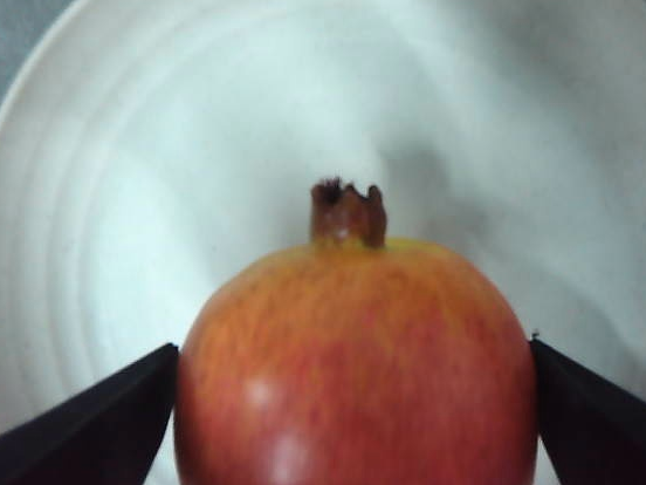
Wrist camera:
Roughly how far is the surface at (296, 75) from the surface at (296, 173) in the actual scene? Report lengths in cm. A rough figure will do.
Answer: around 3 centimeters
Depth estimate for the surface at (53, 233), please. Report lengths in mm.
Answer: around 160 millimeters
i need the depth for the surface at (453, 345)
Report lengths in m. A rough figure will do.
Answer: around 0.09 meters
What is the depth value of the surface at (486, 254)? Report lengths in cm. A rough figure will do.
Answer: around 15 centimeters
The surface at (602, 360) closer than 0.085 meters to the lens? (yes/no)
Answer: no
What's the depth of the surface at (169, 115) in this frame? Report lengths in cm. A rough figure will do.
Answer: around 16 centimeters
